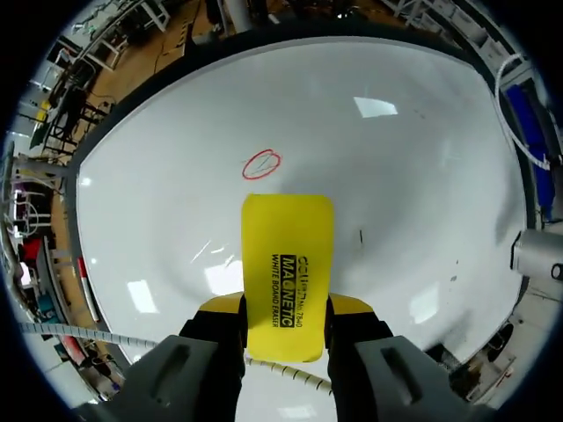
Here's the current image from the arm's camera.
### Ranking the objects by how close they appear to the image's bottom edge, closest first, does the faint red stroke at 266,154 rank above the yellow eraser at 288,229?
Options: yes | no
no

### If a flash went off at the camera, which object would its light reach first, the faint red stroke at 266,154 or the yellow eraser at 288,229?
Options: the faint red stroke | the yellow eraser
the yellow eraser

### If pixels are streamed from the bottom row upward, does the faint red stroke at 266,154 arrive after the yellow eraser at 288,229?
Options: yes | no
yes

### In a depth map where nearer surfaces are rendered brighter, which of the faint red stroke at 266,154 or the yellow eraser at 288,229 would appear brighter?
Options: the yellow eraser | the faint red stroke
the yellow eraser

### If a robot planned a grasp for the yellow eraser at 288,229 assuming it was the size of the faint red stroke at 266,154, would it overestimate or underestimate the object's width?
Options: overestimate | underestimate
underestimate

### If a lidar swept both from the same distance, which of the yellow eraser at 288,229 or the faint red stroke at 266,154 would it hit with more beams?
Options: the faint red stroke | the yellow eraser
the yellow eraser

